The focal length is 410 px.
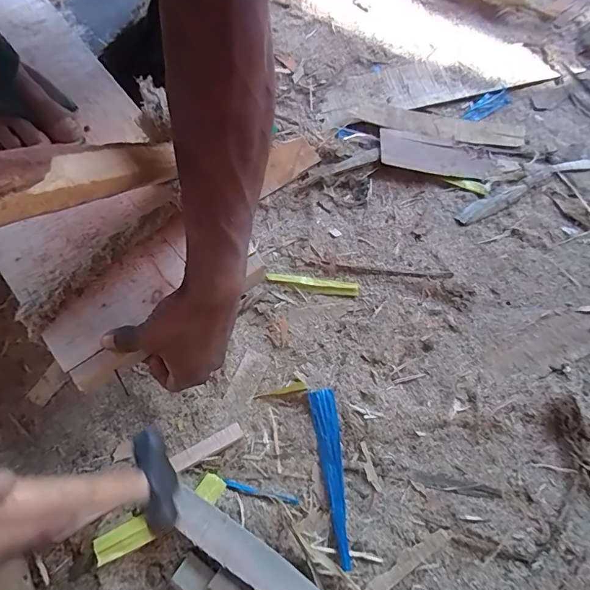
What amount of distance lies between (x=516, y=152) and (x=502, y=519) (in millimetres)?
498

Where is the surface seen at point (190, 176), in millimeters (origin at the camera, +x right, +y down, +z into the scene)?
(-77, -89, 308)

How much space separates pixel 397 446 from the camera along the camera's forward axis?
46.7 cm

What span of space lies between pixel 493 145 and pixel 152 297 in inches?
21.21

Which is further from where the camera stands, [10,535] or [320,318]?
[320,318]

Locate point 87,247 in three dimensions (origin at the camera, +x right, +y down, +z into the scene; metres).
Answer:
(-0.200, -0.047, 0.408)

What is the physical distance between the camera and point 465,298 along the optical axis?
528mm

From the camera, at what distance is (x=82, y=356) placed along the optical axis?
1.253 ft

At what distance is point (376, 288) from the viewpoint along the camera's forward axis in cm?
54.1

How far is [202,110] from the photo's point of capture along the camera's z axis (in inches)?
10.77

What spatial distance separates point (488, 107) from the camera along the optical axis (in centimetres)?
63.4

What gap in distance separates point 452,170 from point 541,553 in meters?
0.484

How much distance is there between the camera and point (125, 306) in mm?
394

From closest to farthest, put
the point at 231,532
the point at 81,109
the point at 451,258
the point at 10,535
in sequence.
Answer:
1. the point at 10,535
2. the point at 231,532
3. the point at 81,109
4. the point at 451,258

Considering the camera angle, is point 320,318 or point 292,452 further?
point 320,318

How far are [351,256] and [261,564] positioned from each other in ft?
1.194

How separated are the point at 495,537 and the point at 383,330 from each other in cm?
25.1

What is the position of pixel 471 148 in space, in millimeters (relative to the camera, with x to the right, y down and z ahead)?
(271, -225, 609)

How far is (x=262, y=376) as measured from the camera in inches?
20.00

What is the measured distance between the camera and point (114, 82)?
1.546ft

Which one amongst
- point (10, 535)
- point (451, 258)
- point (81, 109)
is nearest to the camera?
point (10, 535)

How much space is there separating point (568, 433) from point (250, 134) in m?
0.476

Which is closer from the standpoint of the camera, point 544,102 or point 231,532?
point 231,532
